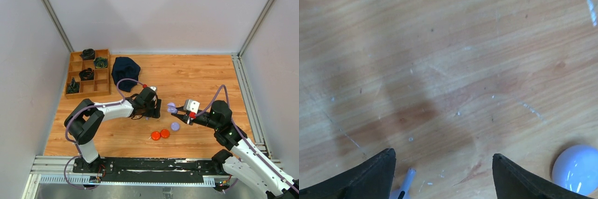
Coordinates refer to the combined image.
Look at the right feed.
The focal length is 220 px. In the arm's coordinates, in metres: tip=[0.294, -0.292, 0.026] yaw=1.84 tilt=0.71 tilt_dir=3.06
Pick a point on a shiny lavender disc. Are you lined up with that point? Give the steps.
Shiny lavender disc: at (579, 168)
Where the gripper would land if lowered vertically: (437, 149)
Offset right in the picture ≈ 0.121 m
Offset up in the picture ≈ -0.020 m
Picture right, in the arm's axes = (cos(yaw), sin(yaw)) = (cos(1.84), sin(1.84)) = (-0.266, 0.964)
Picture up, in the arm's axes = (-sin(yaw), cos(yaw)) = (-0.964, -0.266)
Move = offset right × picture right + offset up × picture up = 0.121 × (-0.266, 0.964) + (-0.020) × (-0.964, -0.266) = (-0.013, 0.122) m
Target = tip + move = (0.294, -0.292) + (-0.013, 0.122) = (0.281, -0.170) m
Distance to move = √((-0.013)² + 0.122²) = 0.123 m
Lined up (within 0.02 m)? 0.123 ≥ 0.02, so no
